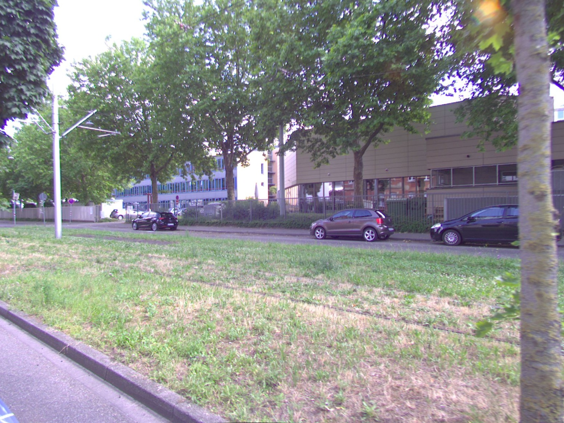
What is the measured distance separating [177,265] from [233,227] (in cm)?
1768

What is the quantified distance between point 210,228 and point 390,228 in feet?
50.9

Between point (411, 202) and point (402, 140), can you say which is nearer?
point (411, 202)

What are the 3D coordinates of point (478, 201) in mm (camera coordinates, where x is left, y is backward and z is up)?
(-9106, -17119, 456)

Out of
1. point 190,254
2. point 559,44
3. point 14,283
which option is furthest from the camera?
point 190,254

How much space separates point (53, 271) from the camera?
8.01 meters

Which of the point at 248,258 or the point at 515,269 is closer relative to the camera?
the point at 515,269

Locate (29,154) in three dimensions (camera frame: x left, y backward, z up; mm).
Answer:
(28678, -37977, 6261)

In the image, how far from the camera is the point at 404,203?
875 inches

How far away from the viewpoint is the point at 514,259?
9110mm

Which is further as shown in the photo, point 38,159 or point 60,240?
point 38,159

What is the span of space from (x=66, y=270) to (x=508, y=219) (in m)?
13.7

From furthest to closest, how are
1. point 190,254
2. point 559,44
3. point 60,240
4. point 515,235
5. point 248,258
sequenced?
point 60,240
point 515,235
point 190,254
point 248,258
point 559,44

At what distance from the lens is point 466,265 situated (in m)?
8.31

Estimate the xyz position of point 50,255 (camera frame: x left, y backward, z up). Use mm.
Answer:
(7114, -10318, -1314)

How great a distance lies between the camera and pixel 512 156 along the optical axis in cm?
1884

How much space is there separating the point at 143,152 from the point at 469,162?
93.1 ft

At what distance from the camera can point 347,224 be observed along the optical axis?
1600 cm

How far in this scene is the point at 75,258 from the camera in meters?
9.81

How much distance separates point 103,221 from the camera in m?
40.7

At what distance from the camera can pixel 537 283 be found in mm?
6211

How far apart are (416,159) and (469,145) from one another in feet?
19.6

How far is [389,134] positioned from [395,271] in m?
21.7
